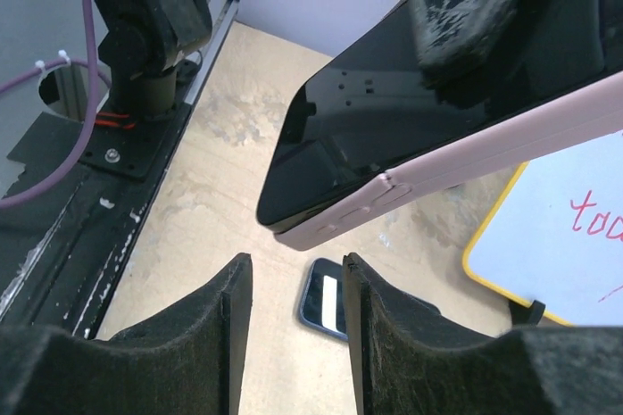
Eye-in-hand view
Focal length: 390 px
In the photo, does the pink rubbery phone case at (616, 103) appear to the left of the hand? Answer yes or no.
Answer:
No.
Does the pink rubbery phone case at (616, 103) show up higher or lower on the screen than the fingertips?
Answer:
Higher.
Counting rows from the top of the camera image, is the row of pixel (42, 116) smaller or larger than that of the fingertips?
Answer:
Smaller.
